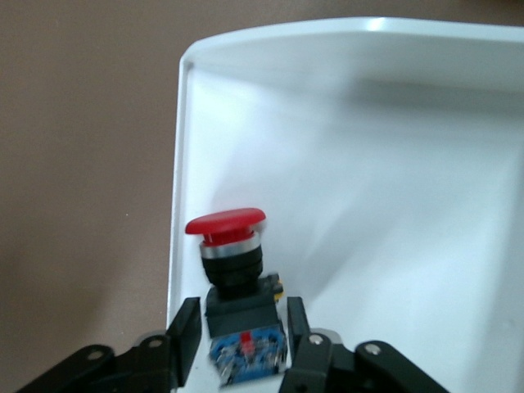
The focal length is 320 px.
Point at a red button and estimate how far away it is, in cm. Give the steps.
Position in the image: (226, 227)
Edges: (194, 234), (263, 219)
Apparent span = sqrt((263 - 194)^2 + (234 - 219)^2) = 71 px
Real span ≈ 3.3 cm
Distance = focal length * real span / apparent span = 320 * 3.3 / 71 = 14.9 cm
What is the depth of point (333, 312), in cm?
17.7
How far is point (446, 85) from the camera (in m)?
0.16
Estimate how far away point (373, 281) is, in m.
0.18
